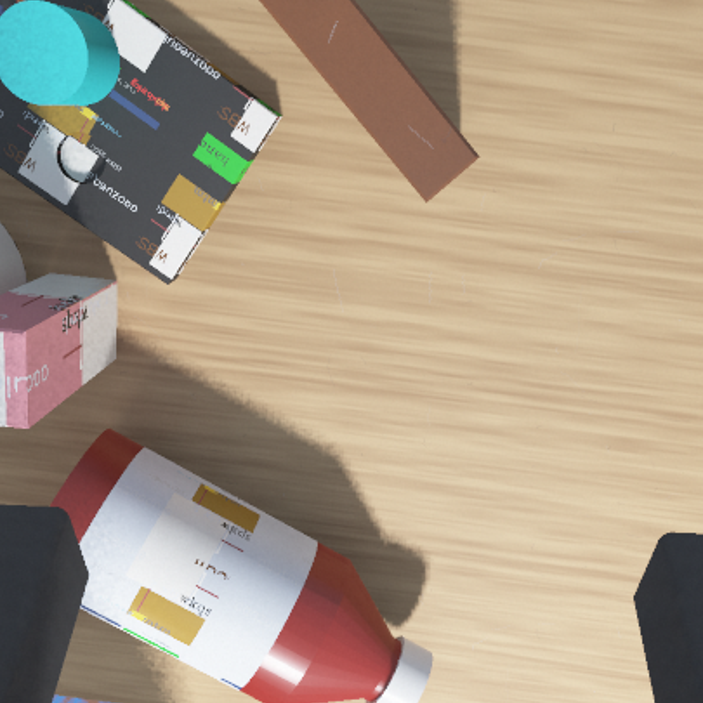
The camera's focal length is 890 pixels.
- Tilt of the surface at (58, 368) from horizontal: 90 degrees
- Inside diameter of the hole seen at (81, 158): 0.018m
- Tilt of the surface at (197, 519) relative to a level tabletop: 62 degrees
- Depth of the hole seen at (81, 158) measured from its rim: 0.004m
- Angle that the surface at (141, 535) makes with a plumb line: 55 degrees
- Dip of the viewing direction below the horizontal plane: 74 degrees
